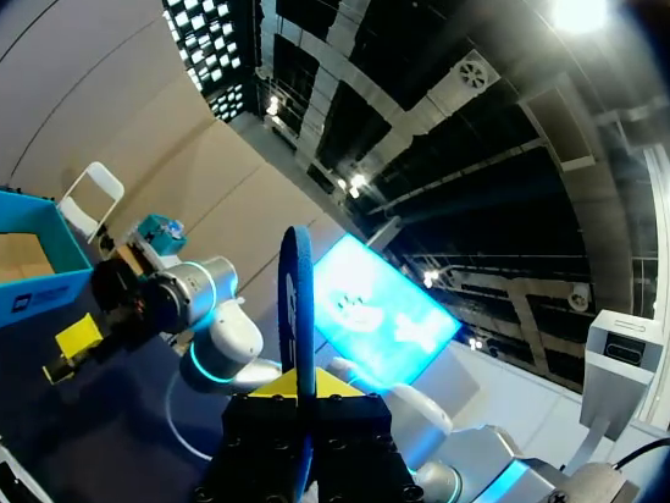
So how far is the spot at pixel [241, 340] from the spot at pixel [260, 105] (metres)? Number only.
9.305

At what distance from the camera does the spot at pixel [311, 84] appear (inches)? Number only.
219.3

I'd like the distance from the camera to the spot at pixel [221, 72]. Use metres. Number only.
5.471

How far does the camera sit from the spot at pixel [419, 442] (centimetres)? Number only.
23.4

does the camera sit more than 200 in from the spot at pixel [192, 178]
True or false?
False

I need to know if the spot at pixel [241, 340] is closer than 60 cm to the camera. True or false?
True

